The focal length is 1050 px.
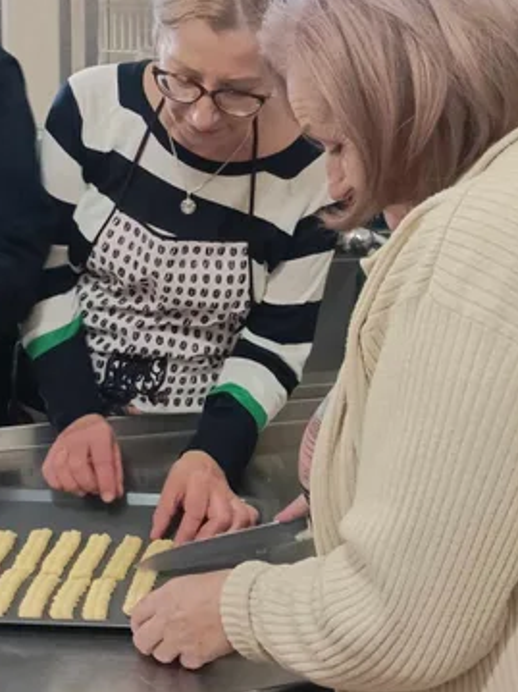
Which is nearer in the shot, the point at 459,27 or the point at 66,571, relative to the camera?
the point at 459,27

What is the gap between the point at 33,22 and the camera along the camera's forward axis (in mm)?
2248

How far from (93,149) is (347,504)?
0.62 m

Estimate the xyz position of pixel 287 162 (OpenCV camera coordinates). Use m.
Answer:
(0.03, -0.22, 1.24)

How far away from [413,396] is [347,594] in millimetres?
156

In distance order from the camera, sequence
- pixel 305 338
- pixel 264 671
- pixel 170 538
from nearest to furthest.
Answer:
pixel 264 671 → pixel 170 538 → pixel 305 338

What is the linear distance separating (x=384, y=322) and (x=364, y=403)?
71 millimetres

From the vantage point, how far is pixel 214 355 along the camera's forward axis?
1.29 meters

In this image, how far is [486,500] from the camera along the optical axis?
654 mm

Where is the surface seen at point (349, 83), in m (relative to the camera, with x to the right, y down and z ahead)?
(0.06, -0.18, 0.70)

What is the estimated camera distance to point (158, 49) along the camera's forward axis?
1.14m

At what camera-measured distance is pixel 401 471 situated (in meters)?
0.67

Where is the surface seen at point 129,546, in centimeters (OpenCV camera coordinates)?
(-12, 19, 101)

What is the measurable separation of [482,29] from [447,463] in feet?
0.93

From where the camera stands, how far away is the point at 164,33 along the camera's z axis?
1.11 metres

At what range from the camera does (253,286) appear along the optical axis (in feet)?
4.12

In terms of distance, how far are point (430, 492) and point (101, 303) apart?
69cm

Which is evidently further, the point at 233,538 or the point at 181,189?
the point at 181,189

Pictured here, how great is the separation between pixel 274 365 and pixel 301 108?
531 millimetres

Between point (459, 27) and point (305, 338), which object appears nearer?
point (459, 27)

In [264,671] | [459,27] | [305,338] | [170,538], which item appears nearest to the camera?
[459,27]

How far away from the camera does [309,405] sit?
136cm

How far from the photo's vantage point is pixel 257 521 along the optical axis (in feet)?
3.54
